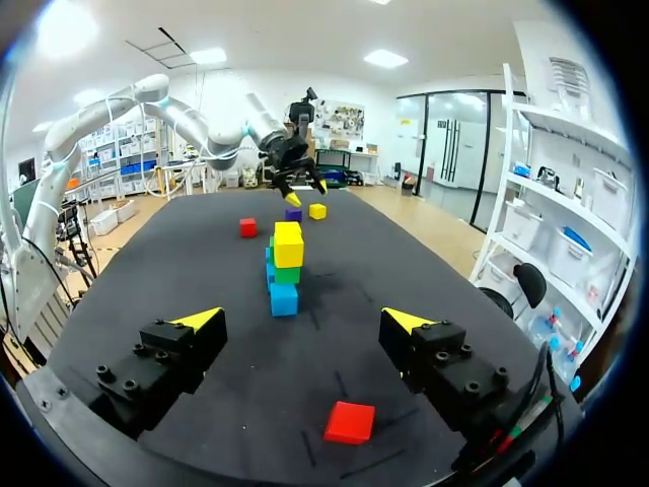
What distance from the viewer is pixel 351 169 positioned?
4.62 m

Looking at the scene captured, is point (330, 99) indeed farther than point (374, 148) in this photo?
No

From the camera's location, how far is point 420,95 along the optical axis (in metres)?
3.39

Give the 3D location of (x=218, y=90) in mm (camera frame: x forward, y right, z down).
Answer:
(3253, -1840, -2920)

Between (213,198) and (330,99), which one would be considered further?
(330,99)

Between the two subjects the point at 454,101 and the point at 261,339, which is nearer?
the point at 261,339

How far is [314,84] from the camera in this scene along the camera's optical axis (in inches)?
142.76

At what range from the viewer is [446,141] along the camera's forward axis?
10.288 feet

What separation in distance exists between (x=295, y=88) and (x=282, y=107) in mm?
493

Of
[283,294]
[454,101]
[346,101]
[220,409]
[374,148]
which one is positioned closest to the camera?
[220,409]

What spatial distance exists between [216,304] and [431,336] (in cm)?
25.6

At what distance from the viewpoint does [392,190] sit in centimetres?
439.4

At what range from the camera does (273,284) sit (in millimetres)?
253

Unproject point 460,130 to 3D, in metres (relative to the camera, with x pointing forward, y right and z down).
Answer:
(2.732, 2.632, -1.876)

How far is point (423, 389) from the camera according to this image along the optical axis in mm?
53

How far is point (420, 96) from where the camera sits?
3.41m

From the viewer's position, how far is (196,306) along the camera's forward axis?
240 mm

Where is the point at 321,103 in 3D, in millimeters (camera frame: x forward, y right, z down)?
(3851, 231, -2774)

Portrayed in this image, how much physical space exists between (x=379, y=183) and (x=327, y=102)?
87.08 inches

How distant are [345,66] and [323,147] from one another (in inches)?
73.25

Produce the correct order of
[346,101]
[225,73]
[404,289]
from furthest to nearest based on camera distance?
[346,101] → [225,73] → [404,289]

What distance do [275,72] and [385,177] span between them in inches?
136.87

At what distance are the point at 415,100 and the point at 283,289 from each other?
5.07 metres
